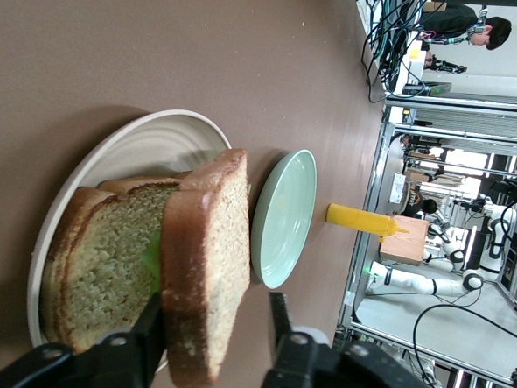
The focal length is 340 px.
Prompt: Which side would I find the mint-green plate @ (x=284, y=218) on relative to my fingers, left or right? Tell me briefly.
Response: The mint-green plate @ (x=284, y=218) lies to the gripper's right.

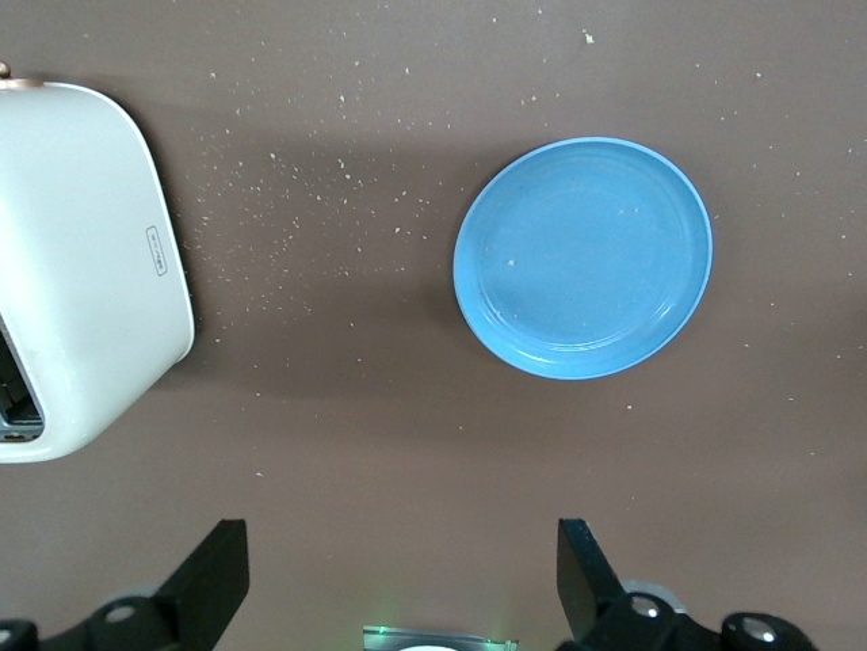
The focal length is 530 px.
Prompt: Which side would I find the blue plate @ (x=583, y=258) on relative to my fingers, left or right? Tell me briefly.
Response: The blue plate @ (x=583, y=258) lies to the gripper's right.

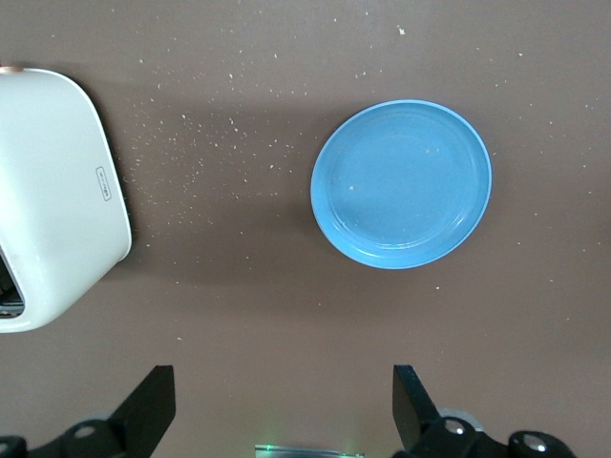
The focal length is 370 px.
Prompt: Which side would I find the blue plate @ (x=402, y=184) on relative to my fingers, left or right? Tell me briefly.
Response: The blue plate @ (x=402, y=184) lies to the gripper's right.

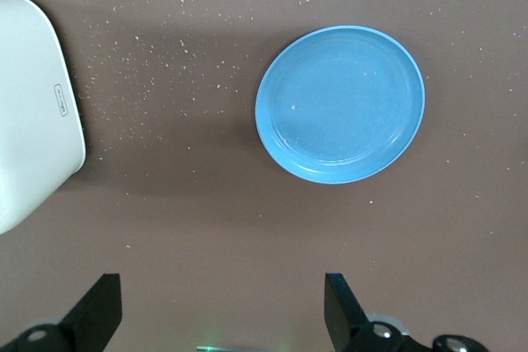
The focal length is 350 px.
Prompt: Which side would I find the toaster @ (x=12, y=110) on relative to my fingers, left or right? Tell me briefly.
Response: The toaster @ (x=12, y=110) lies to the gripper's left.

